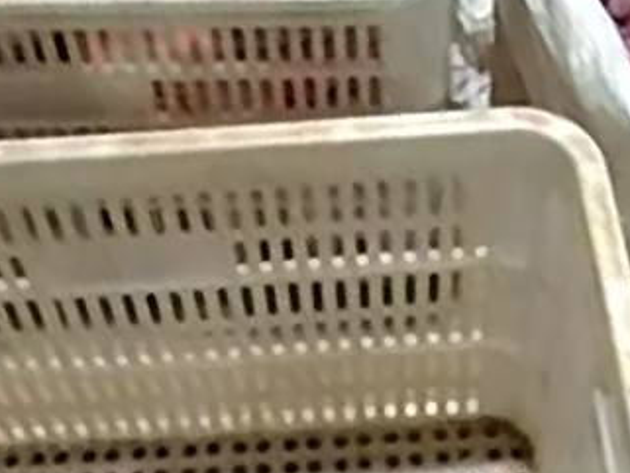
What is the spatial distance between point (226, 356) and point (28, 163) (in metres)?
0.24

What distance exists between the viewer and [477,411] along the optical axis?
3.476 feet

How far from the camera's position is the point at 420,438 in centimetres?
105.3

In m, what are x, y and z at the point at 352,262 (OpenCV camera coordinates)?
(0.026, 0.017, 0.898)

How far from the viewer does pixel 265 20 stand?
93.3 centimetres

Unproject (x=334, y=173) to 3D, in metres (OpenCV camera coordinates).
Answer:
(0.013, -0.040, 0.826)

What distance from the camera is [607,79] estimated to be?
87.3cm

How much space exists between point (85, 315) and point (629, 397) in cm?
42.7

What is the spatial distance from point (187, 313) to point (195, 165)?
0.16 m

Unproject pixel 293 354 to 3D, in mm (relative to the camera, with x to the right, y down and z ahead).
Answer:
(-16, 88, 985)

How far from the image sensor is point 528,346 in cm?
95.2

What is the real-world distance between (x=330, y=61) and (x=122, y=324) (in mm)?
246

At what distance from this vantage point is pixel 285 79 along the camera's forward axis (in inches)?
38.43

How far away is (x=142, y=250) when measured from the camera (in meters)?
0.89

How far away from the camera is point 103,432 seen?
1.06 m

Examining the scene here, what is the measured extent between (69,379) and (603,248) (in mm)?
453

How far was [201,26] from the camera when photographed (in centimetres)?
93.7
